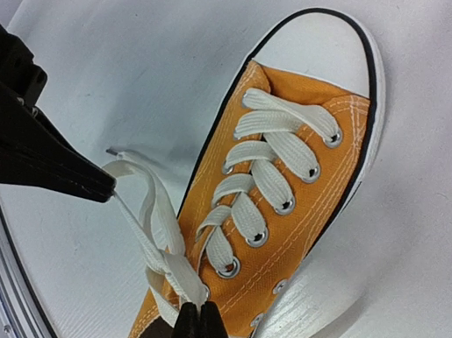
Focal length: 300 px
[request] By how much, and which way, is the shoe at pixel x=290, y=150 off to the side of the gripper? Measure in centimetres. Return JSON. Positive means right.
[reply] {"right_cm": 3.3}
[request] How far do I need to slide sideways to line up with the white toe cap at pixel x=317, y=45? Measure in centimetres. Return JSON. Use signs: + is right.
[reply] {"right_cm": 5.0}
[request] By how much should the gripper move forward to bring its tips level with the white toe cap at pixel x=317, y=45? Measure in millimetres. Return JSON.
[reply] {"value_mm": 72}
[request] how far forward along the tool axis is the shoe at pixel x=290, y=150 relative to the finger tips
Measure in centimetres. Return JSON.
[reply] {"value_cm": 4.5}
